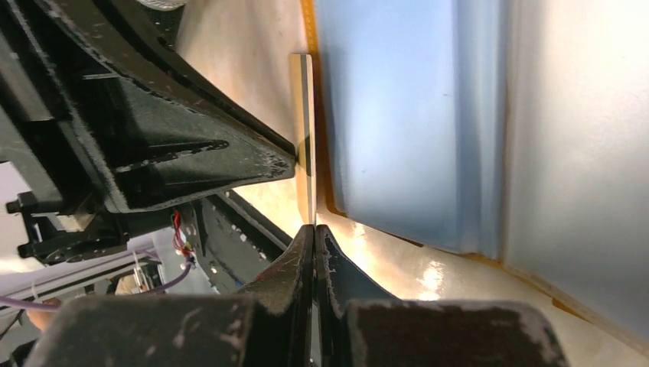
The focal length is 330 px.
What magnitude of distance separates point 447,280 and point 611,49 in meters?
0.085

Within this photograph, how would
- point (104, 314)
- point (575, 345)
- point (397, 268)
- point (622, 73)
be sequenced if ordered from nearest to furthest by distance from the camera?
1. point (104, 314)
2. point (622, 73)
3. point (575, 345)
4. point (397, 268)

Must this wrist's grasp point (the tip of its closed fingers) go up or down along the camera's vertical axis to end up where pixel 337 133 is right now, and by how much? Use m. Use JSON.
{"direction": "up", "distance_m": 0.042}

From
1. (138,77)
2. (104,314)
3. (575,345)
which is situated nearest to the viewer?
(104,314)

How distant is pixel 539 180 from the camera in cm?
7.9

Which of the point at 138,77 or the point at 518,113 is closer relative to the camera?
the point at 518,113

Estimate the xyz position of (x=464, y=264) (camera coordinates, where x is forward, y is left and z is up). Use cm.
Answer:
(11.3, -4.8, -2.7)

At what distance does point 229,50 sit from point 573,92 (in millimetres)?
194

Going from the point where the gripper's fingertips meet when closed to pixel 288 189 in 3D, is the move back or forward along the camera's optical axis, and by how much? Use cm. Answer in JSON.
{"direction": "forward", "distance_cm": 4.9}

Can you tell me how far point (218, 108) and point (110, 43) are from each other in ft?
0.146

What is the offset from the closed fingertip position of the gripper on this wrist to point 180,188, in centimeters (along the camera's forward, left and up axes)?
(1.0, 6.6, 1.9)

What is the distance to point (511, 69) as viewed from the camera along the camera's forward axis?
0.254ft

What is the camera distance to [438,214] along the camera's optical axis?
0.341 feet

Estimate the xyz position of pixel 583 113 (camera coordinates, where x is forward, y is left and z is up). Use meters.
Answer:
(0.070, -0.055, 0.015)

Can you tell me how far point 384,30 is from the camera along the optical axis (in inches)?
4.09

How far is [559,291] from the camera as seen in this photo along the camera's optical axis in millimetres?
86

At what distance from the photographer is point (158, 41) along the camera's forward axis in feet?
0.472

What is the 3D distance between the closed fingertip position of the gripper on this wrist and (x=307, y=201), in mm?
21

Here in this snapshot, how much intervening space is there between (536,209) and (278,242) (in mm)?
182

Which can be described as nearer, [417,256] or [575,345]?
[575,345]

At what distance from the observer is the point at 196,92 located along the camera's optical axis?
0.472 feet

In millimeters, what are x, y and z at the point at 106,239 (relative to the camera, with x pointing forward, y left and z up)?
(354, 236, -58)

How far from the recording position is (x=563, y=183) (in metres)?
0.076

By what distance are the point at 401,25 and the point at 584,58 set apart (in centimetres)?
4.9

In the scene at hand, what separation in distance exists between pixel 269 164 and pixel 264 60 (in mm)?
63

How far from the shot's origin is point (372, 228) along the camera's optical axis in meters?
0.147

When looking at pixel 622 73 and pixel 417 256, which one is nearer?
pixel 622 73
